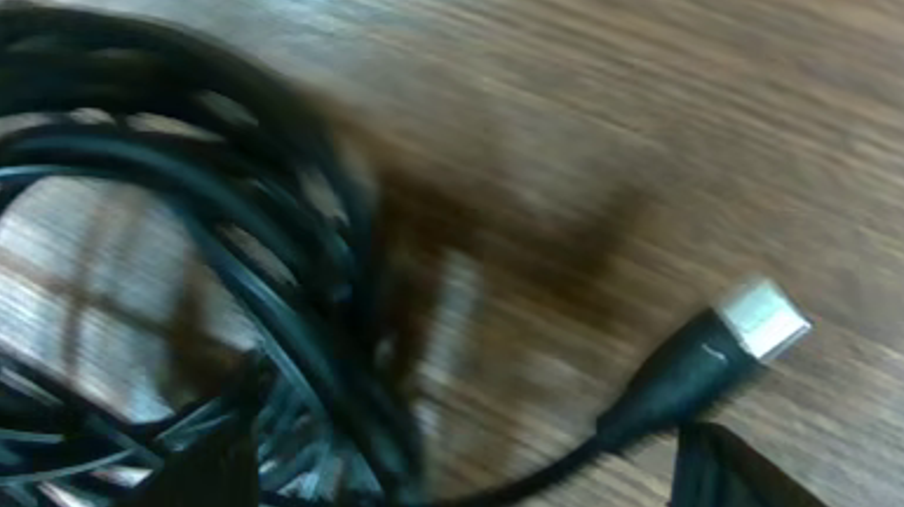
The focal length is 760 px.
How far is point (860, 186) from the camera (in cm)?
10.6
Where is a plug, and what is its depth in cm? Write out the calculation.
Position in the image: (747, 329)
Opposite edges: (601, 444), (785, 297)
Size in the image = sqrt((785 - 601)^2 + (444 - 297)^2) = 236 px
Physical size: about 3.4 cm
Depth = focal length * physical size / size in the image = 760 * 3.4 / 236 = 10.9 cm
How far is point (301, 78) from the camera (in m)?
0.133
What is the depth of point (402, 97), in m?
0.127
